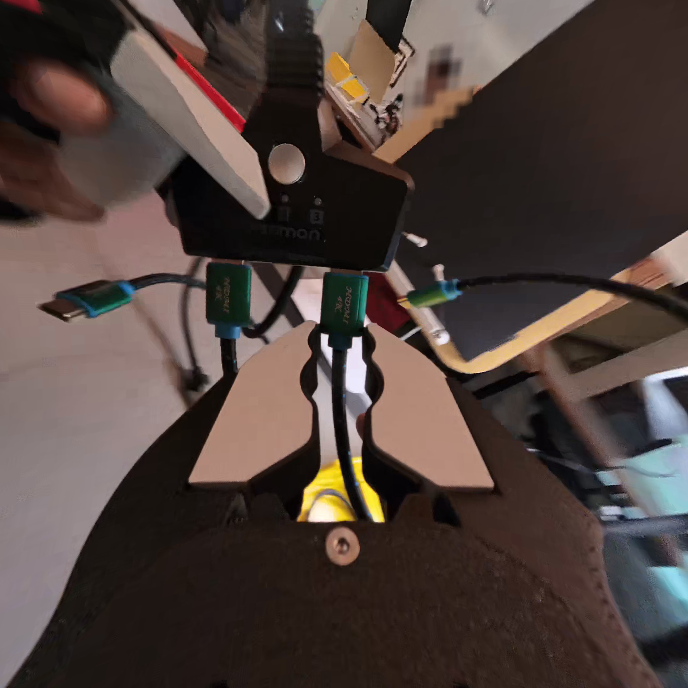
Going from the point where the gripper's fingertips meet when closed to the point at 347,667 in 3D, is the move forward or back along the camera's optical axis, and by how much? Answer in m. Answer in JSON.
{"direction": "back", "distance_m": 0.106}

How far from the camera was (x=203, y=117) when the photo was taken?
0.091 metres

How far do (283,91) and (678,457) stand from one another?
11.010ft

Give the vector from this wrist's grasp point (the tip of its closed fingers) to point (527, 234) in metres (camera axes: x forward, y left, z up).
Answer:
(0.220, -0.233, 0.130)

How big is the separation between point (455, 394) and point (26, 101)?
158 millimetres

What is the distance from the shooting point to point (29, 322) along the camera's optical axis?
0.239 meters

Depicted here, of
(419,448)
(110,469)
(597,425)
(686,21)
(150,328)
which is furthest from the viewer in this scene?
(597,425)

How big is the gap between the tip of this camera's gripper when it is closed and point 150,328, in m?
0.256

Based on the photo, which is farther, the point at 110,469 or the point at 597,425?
the point at 597,425

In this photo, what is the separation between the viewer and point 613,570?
106.69 inches

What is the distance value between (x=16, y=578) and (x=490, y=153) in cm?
58.0

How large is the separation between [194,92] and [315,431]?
4.33 inches

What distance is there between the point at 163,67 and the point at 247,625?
135 millimetres

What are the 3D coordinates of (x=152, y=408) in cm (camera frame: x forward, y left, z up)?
(26.5, 17.6, -5.9)

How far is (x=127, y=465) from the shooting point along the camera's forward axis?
233 mm

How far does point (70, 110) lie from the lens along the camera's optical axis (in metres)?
0.088

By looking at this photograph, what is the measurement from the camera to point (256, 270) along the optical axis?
0.459 m

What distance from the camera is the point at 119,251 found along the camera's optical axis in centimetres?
32.4

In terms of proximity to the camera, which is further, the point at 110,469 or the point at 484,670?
the point at 110,469

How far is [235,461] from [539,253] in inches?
16.68

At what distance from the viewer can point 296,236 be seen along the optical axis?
11.9cm

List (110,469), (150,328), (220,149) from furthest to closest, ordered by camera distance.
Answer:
(150,328)
(110,469)
(220,149)

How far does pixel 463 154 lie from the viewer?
0.380 m

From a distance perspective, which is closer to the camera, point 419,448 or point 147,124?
point 419,448

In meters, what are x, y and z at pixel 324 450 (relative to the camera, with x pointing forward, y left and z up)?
(0.365, 0.025, -0.135)

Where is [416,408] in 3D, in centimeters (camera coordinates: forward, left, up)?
(8.3, -2.1, -1.8)

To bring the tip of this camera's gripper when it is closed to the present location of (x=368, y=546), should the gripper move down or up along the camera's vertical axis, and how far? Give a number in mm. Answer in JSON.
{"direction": "down", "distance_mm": 43}
